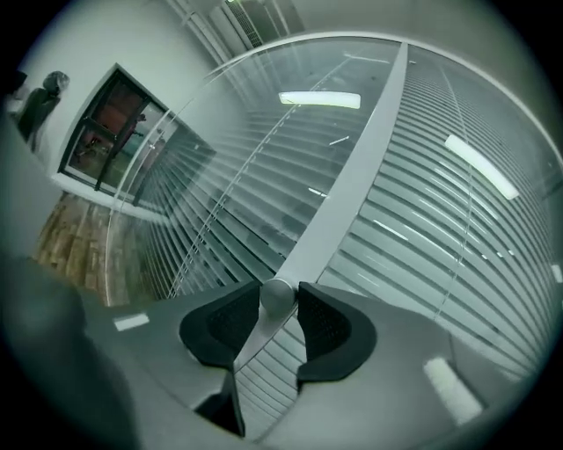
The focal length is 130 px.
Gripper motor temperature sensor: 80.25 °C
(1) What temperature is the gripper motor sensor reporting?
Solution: The gripper motor sensor reports 80.25 °C.
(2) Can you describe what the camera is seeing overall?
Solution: This is a wide fisheye view of an indoor room, with the black-tipped jaws of a gripper at the bottom. Ahead of it are glassy panels with pale horizontal slats and bright light strips showing on them. On the left there is a dark-framed window or opening and a patch of wood-look flooring.
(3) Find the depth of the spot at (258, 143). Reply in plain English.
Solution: Approximately 22.0 centimetres.
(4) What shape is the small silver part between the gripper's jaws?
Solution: Round
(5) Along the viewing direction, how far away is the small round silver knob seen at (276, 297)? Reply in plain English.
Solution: It's 10.2 centimetres away.
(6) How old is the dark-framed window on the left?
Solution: Can't tell from the photo.
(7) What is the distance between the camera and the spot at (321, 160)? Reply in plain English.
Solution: Estimated at 16.6 centimetres.
